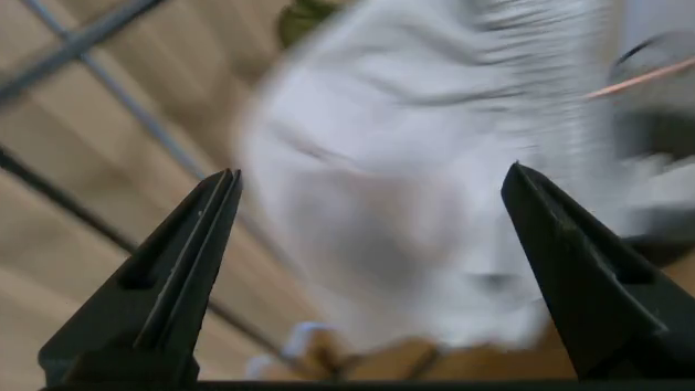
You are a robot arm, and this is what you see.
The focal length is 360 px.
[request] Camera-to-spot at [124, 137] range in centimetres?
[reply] 64.3
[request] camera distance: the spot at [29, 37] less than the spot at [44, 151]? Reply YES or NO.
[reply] YES.
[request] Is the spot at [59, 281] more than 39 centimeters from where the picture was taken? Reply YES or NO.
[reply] YES.
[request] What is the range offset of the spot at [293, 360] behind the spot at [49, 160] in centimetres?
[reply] 60.6
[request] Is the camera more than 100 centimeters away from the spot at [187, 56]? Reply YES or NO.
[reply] NO.
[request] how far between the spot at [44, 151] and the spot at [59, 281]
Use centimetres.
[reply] 31.3
